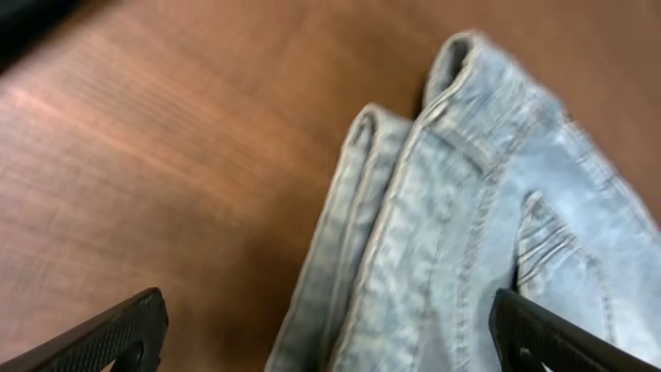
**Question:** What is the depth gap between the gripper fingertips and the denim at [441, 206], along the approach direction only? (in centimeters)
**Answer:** 8.8 cm.

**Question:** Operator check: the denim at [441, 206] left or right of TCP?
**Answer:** Right.

